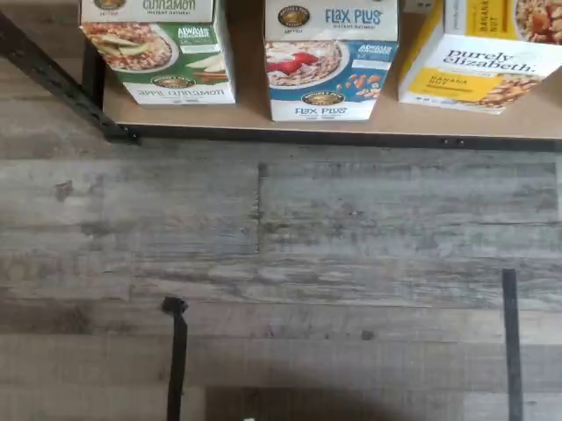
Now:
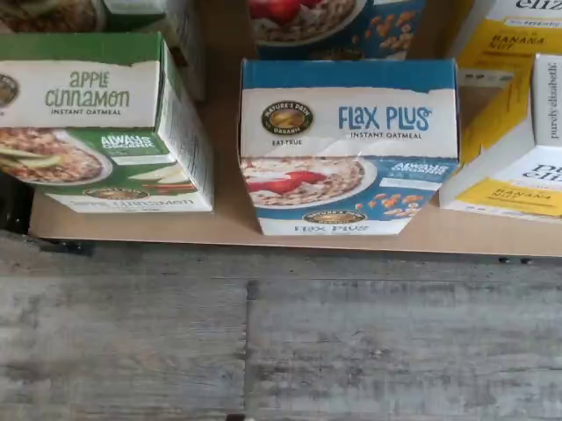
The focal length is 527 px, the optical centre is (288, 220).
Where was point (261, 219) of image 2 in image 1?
[272, 101]
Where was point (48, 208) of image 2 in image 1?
[116, 102]
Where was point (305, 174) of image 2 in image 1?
[304, 56]
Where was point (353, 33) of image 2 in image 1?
out of view
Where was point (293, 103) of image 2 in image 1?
[297, 7]
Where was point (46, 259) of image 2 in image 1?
[107, 147]
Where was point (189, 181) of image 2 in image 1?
[224, 70]
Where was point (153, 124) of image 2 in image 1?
[210, 20]
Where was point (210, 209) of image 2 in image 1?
[234, 101]
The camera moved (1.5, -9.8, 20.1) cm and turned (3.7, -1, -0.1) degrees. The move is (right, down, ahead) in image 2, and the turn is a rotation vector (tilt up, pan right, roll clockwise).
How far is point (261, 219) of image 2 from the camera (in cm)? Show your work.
Same point in image 1: (272, 101)
Lens distortion: small
Without the rotation = (272, 101) rotated by (-3.7, 1, 0.1) degrees = (282, 136)
Parallax in y = 136 − 219 = -83 px
Pixels from centre = 136 − 220 = -84 px
Depth = (focal length × move down − pixels from centre × move ahead) / parallax = (527 × (-9.8) − (-84) × 20.1) / (-83) = (-5164.6 − (-1688.4)) / (-83) = -3476.2 / (-83) = 41.9 cm
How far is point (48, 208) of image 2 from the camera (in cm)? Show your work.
Same point in image 1: (116, 102)
Lens distortion: small
Without the rotation = (116, 102) rotated by (-3.7, 1, 0.1) degrees = (128, 138)
Parallax in x = 128 − 48 = 80 px
Pixels from centre = 128 − 288 = -160 px
Depth = (focal length × move right − pixels from centre × move ahead) / parallax = (527 × 1.5 − (-160) × 20.1) / 80 = (790.5 − (-3216)) / 80 = 4006.5 / 80 = 50.1 cm
